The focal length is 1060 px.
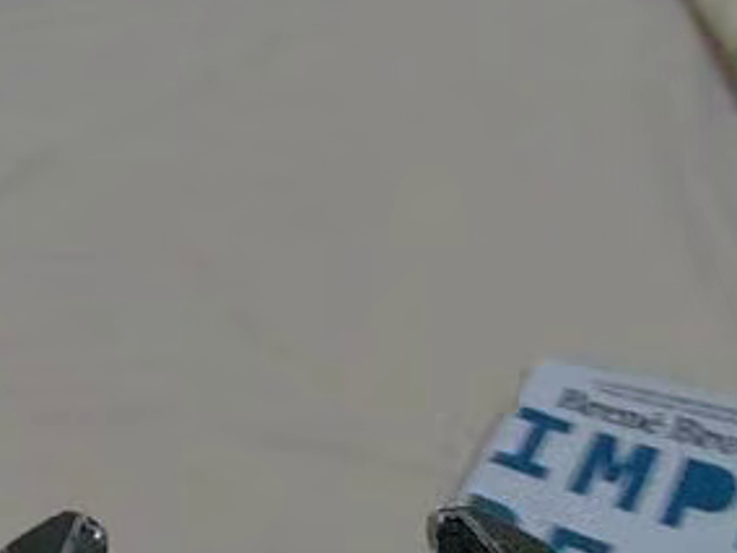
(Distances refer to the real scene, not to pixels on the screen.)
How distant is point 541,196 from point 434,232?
2.92 inches

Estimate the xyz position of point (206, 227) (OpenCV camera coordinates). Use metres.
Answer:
(-0.090, -0.027, 0.590)

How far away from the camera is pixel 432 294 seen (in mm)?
576

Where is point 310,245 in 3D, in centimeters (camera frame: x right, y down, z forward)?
(-3.3, -1.6, 59.0)

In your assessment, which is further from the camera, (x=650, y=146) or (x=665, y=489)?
(x=650, y=146)

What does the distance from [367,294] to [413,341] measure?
3.9cm

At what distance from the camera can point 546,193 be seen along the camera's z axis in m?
0.648

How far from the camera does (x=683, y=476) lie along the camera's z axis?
1.602 feet

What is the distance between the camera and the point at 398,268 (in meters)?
0.586

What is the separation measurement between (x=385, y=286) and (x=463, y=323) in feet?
0.148

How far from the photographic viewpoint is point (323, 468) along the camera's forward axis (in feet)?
1.595

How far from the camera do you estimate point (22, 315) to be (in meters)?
0.525

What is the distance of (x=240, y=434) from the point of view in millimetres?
493

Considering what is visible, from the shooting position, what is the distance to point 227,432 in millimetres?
492

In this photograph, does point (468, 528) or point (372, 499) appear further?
point (372, 499)

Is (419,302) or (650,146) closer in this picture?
(419,302)

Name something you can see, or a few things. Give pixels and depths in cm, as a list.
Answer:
- book [642, 538]: 46.2 cm

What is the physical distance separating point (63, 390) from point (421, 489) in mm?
175
